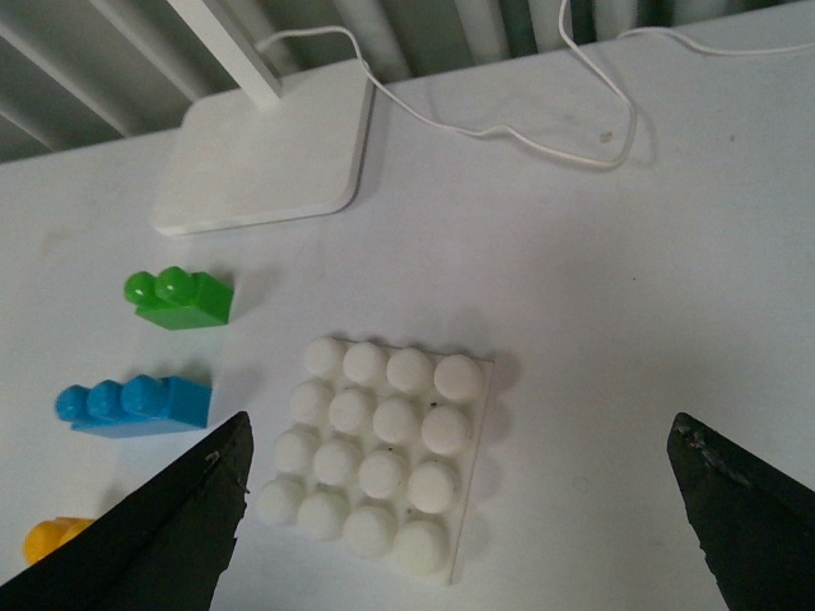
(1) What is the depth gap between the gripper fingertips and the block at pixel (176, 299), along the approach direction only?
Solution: approximately 248 mm
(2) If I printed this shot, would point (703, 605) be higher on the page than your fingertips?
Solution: no
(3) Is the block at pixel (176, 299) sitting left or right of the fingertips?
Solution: left
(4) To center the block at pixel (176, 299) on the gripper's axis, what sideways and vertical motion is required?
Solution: 178 mm to the left; 108 mm down
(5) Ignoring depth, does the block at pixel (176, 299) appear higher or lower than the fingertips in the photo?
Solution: higher
